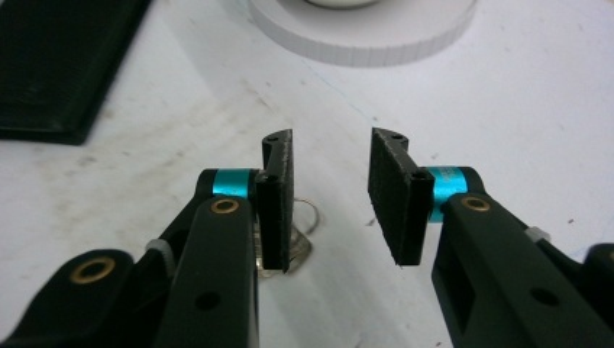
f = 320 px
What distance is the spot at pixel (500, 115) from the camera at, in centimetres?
about 17.6 cm

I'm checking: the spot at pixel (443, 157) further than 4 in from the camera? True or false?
true

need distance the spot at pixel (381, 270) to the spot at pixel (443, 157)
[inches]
about 2.7 in

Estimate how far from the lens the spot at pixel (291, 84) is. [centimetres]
about 19.0 cm

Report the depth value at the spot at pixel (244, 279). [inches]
about 2.1 in

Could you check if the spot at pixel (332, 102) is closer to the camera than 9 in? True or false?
true

